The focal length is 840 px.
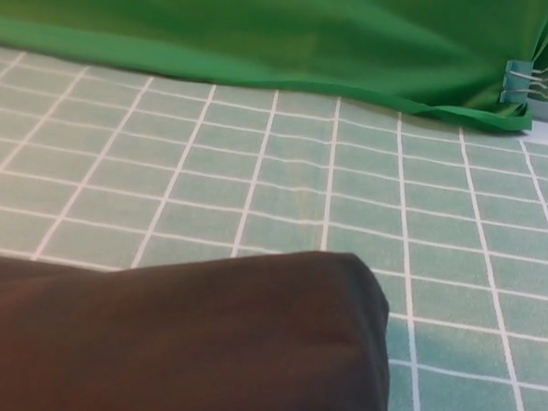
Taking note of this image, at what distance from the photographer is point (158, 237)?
0.461 m

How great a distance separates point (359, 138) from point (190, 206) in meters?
0.165

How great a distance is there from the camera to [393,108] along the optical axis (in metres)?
0.667

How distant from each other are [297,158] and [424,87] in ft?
0.548

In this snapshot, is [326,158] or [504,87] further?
[504,87]

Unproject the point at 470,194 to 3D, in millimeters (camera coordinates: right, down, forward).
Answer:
(125, -7, 528)

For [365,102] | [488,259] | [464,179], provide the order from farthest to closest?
[365,102], [464,179], [488,259]

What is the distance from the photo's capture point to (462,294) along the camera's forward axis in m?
0.407

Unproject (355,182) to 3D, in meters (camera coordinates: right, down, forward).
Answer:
(0.053, -0.015, 0.545)

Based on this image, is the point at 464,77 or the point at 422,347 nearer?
the point at 422,347

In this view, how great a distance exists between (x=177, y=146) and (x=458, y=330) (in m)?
0.249

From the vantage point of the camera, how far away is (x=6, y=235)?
443 mm

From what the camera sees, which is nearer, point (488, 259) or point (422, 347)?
point (422, 347)

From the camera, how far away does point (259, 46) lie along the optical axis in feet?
2.214

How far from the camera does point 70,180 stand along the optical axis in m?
0.503

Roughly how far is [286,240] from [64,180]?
13.6 cm

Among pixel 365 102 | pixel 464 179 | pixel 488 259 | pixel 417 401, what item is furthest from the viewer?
pixel 365 102

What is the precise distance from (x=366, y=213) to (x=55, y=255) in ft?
0.604

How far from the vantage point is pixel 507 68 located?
673 mm

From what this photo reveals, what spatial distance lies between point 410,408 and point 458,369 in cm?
3.7

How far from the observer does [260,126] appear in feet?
1.978

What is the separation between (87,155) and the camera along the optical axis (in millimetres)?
531

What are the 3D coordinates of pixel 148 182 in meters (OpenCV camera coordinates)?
(-0.075, -0.013, 0.511)
